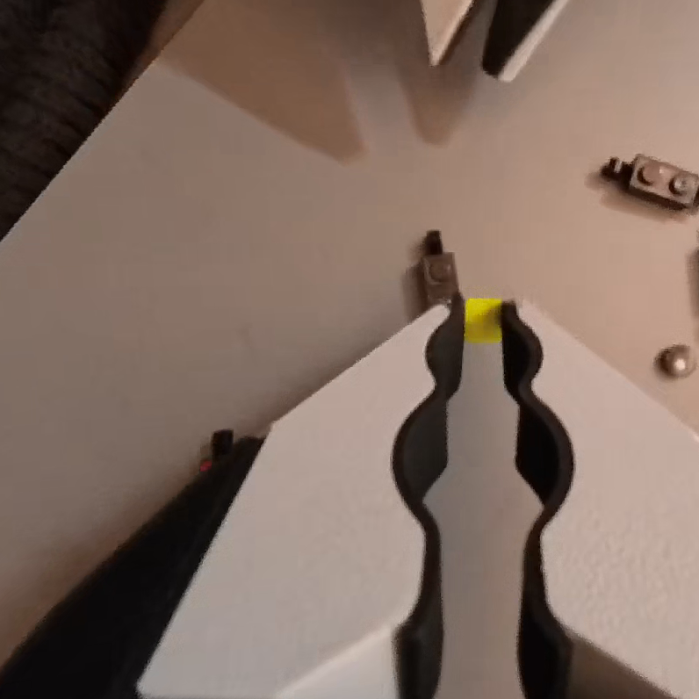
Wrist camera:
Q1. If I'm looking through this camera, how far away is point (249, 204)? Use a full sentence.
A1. Point (249, 204) lies at roughly 17.9 centimetres from the camera.

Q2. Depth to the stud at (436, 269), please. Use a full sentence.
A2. In this image, the depth of the stud at (436, 269) is roughly 16.6 centimetres.

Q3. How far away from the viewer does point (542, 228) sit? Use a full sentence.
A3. The camera is separated from point (542, 228) by 16.8 centimetres.

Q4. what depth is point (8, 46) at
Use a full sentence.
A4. From where the picture was taken, point (8, 46) is about 19.1 centimetres away.

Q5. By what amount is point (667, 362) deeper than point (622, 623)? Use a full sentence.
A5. The additional distance from the camera to point (667, 362), beyond point (622, 623), is 9.3 centimetres.

